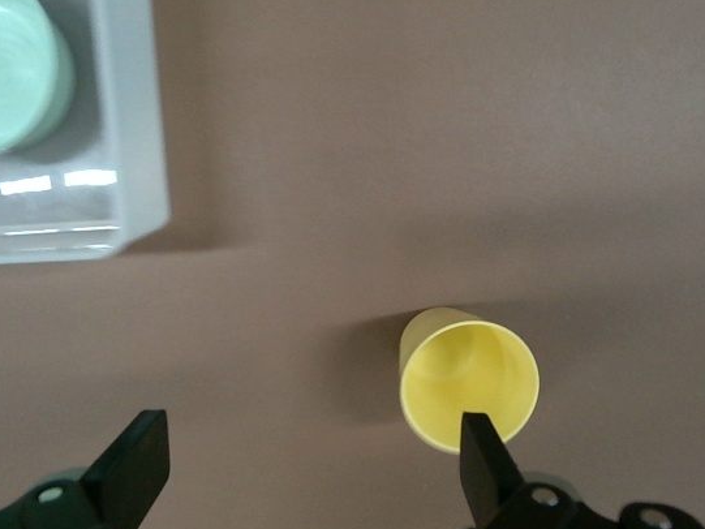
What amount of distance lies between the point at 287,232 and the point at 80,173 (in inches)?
5.79

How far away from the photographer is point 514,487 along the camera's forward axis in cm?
11.4

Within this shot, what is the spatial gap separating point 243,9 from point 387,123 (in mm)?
122

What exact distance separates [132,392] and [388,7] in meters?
0.322

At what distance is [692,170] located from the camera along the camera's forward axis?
35.6cm

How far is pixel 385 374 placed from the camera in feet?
1.204

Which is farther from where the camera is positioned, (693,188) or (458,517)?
(458,517)

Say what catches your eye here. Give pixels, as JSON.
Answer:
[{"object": "clear bin", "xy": [127, 90]}]

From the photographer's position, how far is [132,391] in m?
0.361

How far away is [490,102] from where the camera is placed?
1.129 ft

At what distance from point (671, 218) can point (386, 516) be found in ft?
0.988

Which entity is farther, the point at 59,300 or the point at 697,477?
the point at 697,477

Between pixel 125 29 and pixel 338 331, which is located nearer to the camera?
pixel 125 29

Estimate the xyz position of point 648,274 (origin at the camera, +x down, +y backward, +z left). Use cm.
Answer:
(0.7, -36.5, -21.3)

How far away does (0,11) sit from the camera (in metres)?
0.321

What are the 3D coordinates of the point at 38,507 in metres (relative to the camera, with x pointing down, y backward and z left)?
(0.049, -0.101, 0.063)

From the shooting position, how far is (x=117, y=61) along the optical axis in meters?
0.262

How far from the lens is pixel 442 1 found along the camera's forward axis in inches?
13.14
